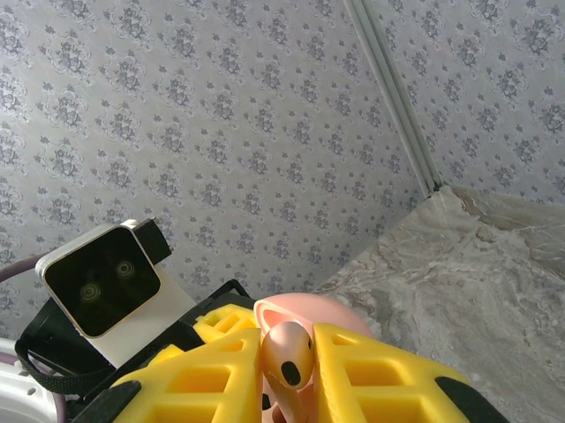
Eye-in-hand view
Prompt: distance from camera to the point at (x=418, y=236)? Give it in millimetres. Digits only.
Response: 727

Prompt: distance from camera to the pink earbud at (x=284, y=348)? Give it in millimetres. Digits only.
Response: 83

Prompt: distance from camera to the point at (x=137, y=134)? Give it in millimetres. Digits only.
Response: 623

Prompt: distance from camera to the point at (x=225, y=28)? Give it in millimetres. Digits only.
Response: 640

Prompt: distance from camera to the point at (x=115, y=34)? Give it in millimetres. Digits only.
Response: 580

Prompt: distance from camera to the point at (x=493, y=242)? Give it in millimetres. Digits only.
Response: 610

